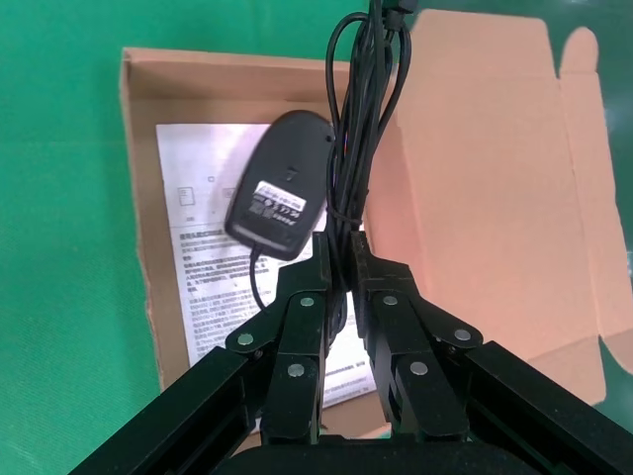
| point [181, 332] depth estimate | 27.1cm. |
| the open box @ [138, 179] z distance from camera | 26.8cm. |
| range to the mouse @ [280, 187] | 29.2cm. |
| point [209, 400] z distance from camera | 8.3cm. |
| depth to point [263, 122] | 30.5cm. |
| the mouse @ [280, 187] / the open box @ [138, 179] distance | 9.0cm. |
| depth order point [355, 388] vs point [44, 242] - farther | Point [355, 388]. |
